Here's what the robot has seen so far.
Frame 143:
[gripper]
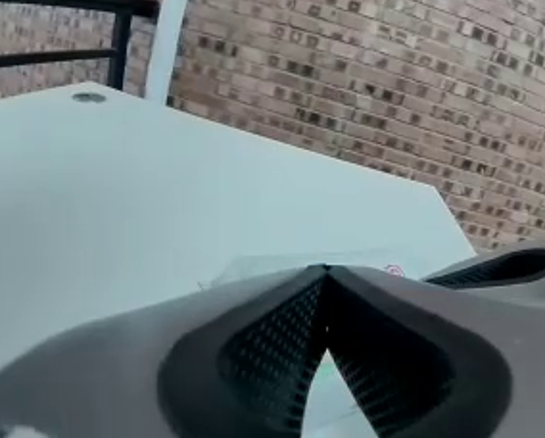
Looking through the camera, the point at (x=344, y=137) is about 44.7in away.
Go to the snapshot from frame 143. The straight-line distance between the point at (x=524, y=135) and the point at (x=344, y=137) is 32.3in.
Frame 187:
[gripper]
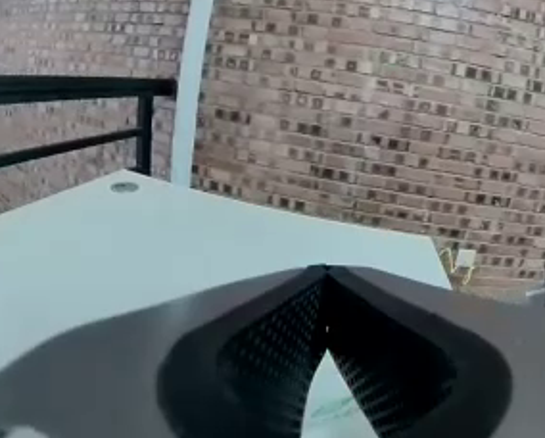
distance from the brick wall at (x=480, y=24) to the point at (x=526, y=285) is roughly 51.9in
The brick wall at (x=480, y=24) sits 31.1in from the camera.
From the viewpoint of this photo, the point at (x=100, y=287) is 15.4in away.
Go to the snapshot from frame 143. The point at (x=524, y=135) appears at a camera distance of 36.7in.
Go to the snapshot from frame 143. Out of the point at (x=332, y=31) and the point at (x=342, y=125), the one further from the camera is the point at (x=342, y=125).
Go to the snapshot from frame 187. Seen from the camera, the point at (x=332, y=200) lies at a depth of 51.3in.
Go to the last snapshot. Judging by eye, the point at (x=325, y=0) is 37.4in from the camera.
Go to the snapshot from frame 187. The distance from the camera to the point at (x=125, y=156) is 62.0in.
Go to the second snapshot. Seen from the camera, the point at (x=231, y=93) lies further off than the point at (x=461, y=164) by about 7.0in.
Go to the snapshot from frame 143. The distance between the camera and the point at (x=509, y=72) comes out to 32.1in.
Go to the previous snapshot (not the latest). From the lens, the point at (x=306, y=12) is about 35.7in away.
